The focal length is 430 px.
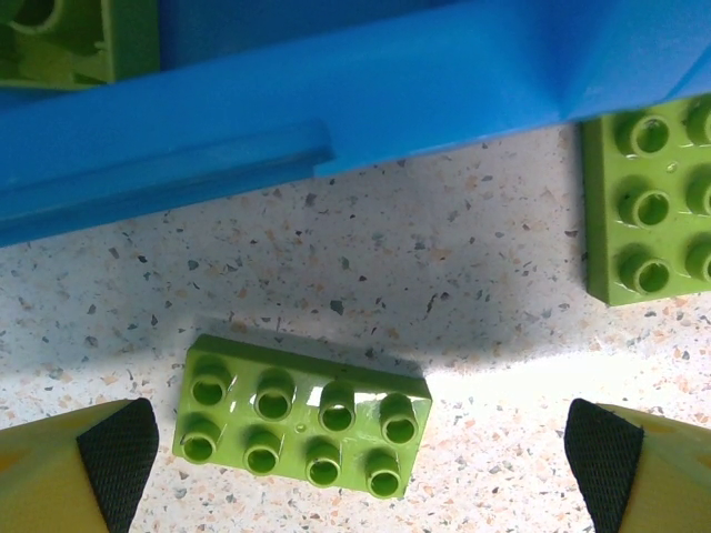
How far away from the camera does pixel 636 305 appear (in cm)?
11.6

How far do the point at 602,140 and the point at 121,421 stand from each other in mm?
117

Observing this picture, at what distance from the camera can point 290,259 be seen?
0.11 m

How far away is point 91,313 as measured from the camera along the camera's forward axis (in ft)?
0.37

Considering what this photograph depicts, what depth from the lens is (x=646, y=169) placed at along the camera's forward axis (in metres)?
0.10

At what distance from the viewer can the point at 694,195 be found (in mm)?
98

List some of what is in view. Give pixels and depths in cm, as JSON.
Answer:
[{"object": "lime green eight-stud lego", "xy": [302, 428], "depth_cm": 11.4}, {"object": "blue tray", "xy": [333, 122], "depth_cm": 5.1}]

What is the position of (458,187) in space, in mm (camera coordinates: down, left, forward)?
(-20, -26, 108)

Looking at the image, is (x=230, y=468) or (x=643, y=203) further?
(x=230, y=468)

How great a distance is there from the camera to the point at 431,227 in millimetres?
110

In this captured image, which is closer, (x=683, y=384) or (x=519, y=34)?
(x=519, y=34)

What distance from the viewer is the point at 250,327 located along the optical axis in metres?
0.12

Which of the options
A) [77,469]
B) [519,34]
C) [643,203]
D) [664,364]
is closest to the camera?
[519,34]

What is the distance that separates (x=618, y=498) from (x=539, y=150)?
0.250 ft

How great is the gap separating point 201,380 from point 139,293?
29mm

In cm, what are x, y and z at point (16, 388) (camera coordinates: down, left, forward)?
(3.4, 9.4, 11.8)

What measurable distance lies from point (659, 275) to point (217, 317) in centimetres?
11.1

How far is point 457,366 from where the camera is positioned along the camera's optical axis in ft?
0.39
